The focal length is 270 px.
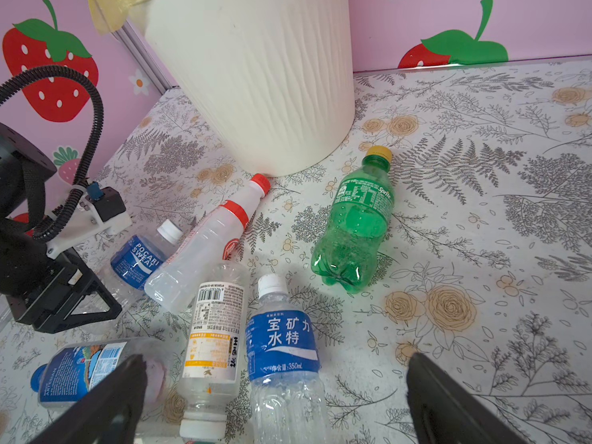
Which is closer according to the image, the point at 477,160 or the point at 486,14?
the point at 477,160

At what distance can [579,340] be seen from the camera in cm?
22.2

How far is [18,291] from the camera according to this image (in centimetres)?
24.6

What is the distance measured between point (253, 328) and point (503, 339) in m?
0.21

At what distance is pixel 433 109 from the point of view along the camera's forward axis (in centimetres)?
38.6

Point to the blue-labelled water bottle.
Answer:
(281,344)

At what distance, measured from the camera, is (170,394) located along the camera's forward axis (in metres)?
0.29

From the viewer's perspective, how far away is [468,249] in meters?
0.28

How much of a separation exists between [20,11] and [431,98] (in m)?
0.78

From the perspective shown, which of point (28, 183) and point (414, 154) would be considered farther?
point (414, 154)

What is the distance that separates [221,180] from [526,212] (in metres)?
0.40

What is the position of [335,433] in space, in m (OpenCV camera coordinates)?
(0.032, 0.168, 0.234)

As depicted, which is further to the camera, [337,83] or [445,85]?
[445,85]

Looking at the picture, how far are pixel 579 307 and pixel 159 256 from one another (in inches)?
16.53

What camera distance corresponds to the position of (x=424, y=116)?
0.38 metres

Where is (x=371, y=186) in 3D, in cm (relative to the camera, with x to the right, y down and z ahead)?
(7.5, -3.4, 27.8)

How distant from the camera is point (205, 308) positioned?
264mm

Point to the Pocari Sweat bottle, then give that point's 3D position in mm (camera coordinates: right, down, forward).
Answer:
(138, 262), at (-199, 48, 325)

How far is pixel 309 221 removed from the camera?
353 millimetres
